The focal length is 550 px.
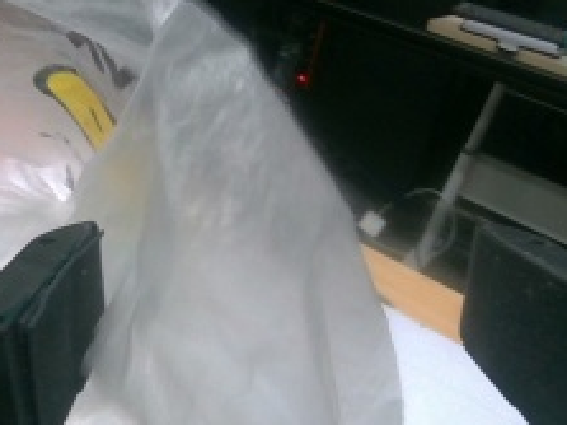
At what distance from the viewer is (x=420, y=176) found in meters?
1.788

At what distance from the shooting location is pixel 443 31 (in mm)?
1182

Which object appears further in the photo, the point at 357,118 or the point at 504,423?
the point at 357,118

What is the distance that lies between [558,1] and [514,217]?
595mm

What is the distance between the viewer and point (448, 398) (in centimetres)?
37.2

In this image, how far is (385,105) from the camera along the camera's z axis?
1893mm

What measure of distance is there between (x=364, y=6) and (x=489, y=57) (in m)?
1.069

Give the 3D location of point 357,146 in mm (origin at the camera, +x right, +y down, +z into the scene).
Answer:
(259, -234, 2018)

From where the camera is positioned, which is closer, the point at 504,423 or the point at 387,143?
the point at 504,423

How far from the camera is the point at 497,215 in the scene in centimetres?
169.8

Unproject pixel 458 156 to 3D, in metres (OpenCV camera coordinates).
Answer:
(0.507, -0.161, 1.664)

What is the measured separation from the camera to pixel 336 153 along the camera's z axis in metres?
2.090

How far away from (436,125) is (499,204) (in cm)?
29.7

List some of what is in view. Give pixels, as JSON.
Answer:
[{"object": "bag", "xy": [237, 319]}]

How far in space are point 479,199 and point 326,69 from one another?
29.29 inches

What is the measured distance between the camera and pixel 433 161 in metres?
1.736

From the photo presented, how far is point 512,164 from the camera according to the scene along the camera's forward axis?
1608 mm
